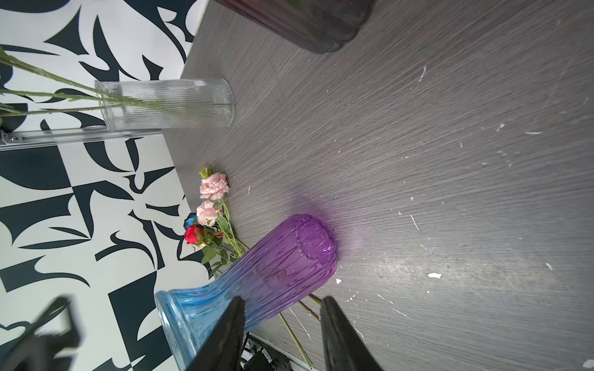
Work out how far the gripper fingertips are from the vase at (168,103).
36.5 cm.
